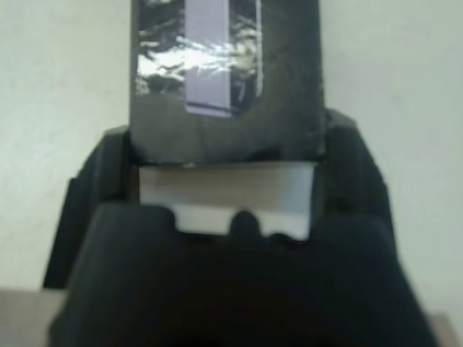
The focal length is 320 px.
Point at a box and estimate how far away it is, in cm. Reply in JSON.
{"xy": [228, 89], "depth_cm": 9.2}
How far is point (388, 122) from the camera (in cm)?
14.1
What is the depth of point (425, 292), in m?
0.121
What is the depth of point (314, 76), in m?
0.091
